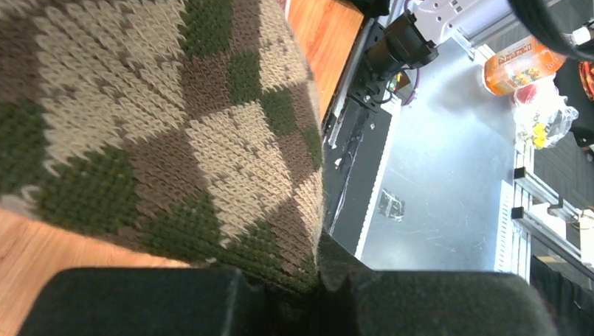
[request] how far away is point (5, 326) from point (184, 196)
(Unit: cm) Tell me briefly.
[reply] About 36.9 centimetres, straight-line.
[request] Measure point (307, 149) to point (148, 167), straight line. (Unit: cm) Tell me briefly.
[reply] About 4.1 centimetres.
[request] Please report the distance between the lens and point (544, 63). (Unit: cm) Tell me briefly.
[reply] 69.7 centimetres, roughly.
[request] how far away is point (307, 149) from the camera in this shot
(Unit: cm) Tell me briefly.
[reply] Maybe 8.7 centimetres.
[request] From the camera, how far is point (5, 326)? (Unit: cm) Tell me briefly.
[reply] 29.3 centimetres.
[request] Estimate depth: point (518, 93). (Unit: cm) Tell me briefly.
[reply] Somewhere near 82.1 centimetres.
[request] Do you think point (148, 167) or point (320, 35) is closer to the camera? Tell me briefly.
[reply] Going with point (148, 167).
[request] What's the z-distance of point (184, 196) from the camera? (Unit: cm) Tell me briefly.
[reply] Depth: 6.2 centimetres.
